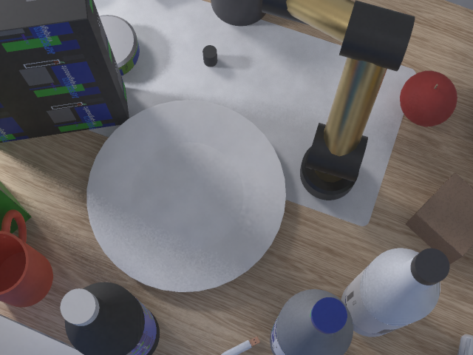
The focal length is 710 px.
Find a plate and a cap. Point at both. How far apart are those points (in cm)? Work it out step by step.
Plate: at (186, 196), depth ~ 94.2 cm
Cap: at (210, 55), depth ~ 97.5 cm
Gap in the image plane ~ 19.4 cm
Depth gap = 97.5 - 94.2 = 3.3 cm
Distance = sqrt(gap in the image plane**2 + depth gap**2) = sqrt(19.4**2 + 3.3**2) = 19.7 cm
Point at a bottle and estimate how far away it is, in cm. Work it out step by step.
Pixel: (395, 290)
Edges: (383, 252), (412, 322)
Size in the image = sqrt((412 - 383)**2 + (322 - 252)**2) = 76 px
Real size ~ 7.4 cm
Distance from the camera = focal length * real size / size in the image = 710 * 7.4 / 76 = 69.1 cm
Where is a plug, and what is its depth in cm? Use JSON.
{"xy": [242, 347], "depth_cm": 87.8}
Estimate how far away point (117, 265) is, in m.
0.900
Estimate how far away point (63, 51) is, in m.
0.758
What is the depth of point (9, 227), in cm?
83.8
